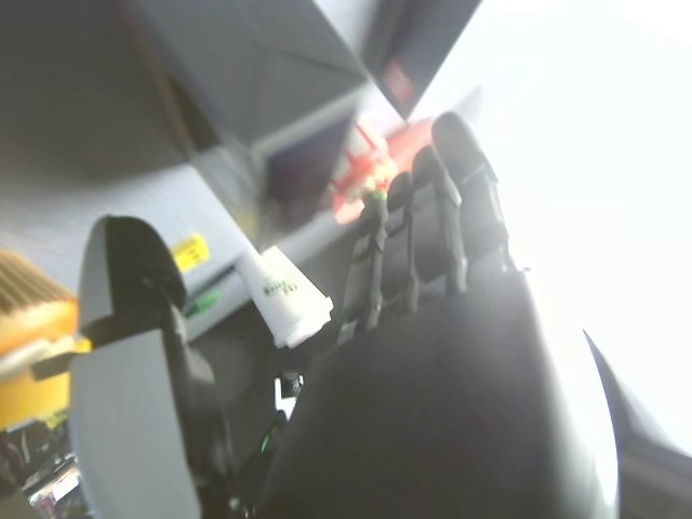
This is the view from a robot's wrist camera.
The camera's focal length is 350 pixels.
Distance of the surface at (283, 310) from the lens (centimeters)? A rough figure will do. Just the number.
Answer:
43
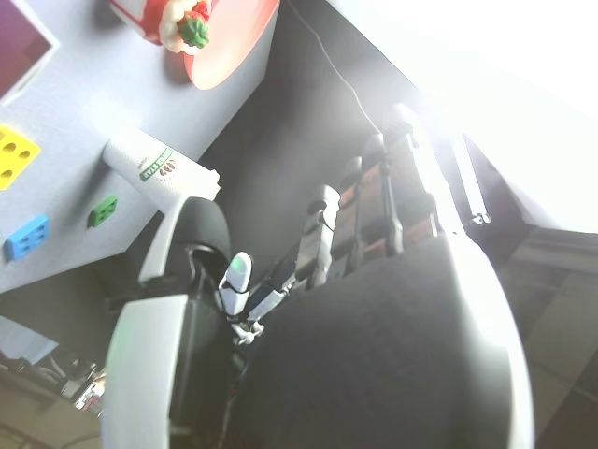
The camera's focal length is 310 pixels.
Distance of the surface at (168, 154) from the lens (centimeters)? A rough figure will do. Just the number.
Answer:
38
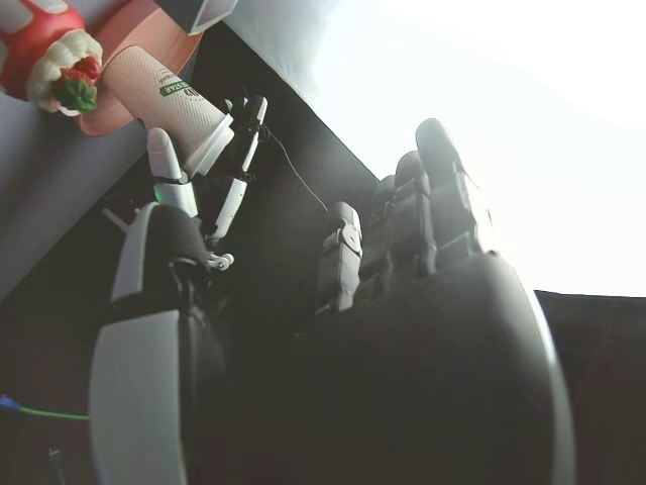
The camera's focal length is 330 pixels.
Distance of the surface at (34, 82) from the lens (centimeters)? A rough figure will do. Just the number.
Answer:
18
